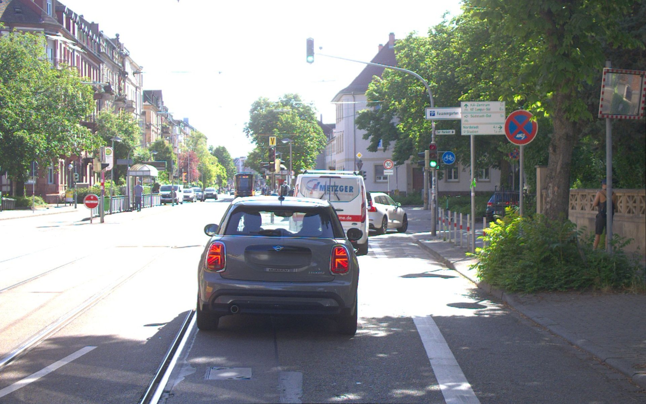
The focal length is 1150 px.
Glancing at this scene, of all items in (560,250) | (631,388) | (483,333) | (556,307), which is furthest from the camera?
(560,250)

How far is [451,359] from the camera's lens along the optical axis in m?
10.8

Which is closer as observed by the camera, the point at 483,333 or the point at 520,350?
the point at 520,350

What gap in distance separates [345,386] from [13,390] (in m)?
2.54

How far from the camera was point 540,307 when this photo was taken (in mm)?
16096

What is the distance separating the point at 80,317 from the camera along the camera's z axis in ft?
44.5

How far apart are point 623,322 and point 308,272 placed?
446 centimetres

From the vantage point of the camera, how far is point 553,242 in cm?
1730

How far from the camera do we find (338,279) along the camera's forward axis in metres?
11.6

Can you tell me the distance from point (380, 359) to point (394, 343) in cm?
111

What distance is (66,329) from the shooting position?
489 inches

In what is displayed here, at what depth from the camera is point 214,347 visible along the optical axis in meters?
11.0

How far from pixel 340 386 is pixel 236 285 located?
271 centimetres

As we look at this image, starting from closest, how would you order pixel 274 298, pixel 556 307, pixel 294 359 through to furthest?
pixel 294 359, pixel 274 298, pixel 556 307

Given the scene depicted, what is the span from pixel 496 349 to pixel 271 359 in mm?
2568

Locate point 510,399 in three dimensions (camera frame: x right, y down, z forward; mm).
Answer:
(1450, 1531, 8830)

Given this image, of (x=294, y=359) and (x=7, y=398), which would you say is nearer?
(x=7, y=398)

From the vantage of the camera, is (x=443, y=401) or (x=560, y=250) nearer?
(x=443, y=401)

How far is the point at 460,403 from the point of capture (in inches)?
336

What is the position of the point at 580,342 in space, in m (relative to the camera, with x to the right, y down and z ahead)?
(2.78, 1.53, 12.34)

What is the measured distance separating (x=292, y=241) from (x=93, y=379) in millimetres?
3077

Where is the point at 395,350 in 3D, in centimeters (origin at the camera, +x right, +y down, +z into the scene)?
(72, 147, 1115)

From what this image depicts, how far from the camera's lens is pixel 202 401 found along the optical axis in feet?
27.1
